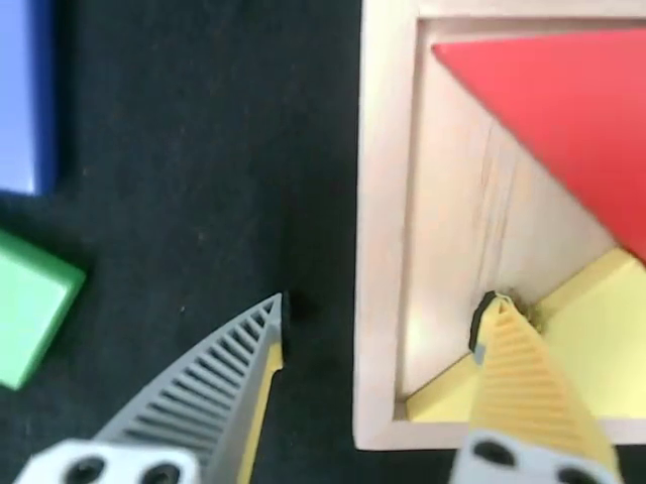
How far away from the viewer does the yellow triangle seen at x=595, y=338 sit? -> I'd say 11.3 cm.
Which sits further from the lens, the surface at x=223, y=39 or the surface at x=77, y=405? -> The surface at x=77, y=405 is further away.
Judging by depth only, is the surface at x=379, y=61 nearer to the viewer than the surface at x=371, y=317? -> yes
How much distance lies between the yellow triangle seen at x=595, y=338 and the surface at x=596, y=188, point to point? -> About 3.9 cm, straight-line.
What is the depth value of the surface at x=596, y=188? -> Roughly 9.9 cm from the viewpoint.
How far would I have to move to get from the surface at x=379, y=61 to the surface at x=273, y=209 in a straight line? -> I'd say 3.8 cm.
is the surface at x=273, y=209 closer than 20 cm to the camera -> yes
How far is the surface at x=216, y=40 from me, looking through this camera? -> 9.0 cm, roughly.
